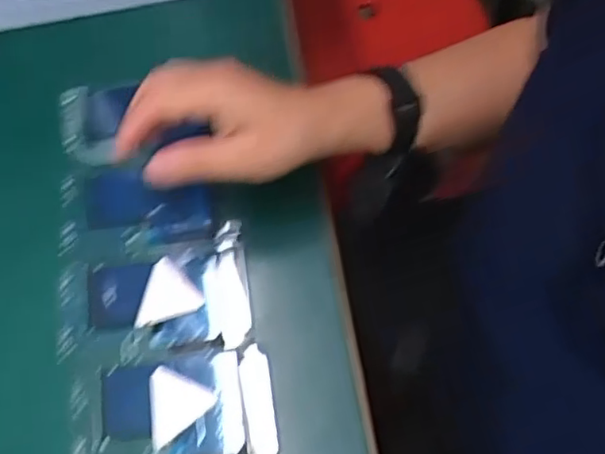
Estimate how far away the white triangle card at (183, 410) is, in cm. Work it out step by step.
Edge pixels: (161, 365), (160, 450)
Actual size ≈ 5.5 cm
Size in pixels = sqrt((161 - 160)^2 + (450 - 365)^2) = 85 px
Focal length ≈ 610 px
Depth = focal length * actual size / size in pixels = 610 * 5.5 / 85 = 39.5 cm
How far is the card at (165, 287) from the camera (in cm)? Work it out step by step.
Edge pixels: (166, 256), (166, 320)
Actual size ≈ 4.5 cm
Size in pixels = 320 - 256 = 64 px
Depth = focal length * actual size / size in pixels = 610 * 4.5 / 64 = 42.9 cm
